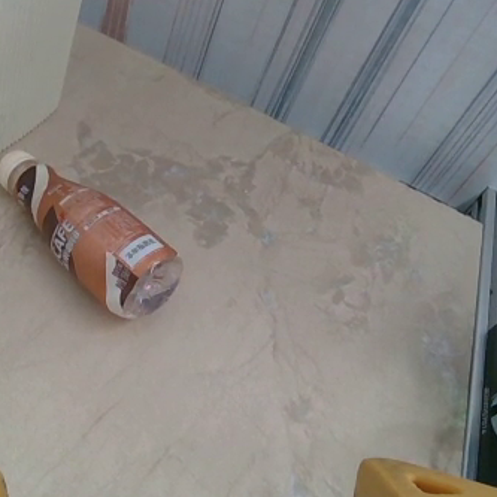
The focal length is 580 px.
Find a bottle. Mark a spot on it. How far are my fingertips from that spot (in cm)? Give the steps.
Where the fingertips would meet: at (176, 487), depth ≈ 9.4 cm
Bottle: at (109, 249), depth ≈ 37.3 cm
Ahead = object depth − fingertip depth = 37.3 − 9.4 = 27.9 cm
Right of the fingertips ≈ -4.0 cm
Down from the fingertips ≈ -5.0 cm
Distance = √(ahead² + right² + down²) = √(27.9² + (-4.0)² + (-5.0)²) = 28.6 cm
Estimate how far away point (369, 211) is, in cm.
56.5
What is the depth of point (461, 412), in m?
0.440
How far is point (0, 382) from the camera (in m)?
0.359
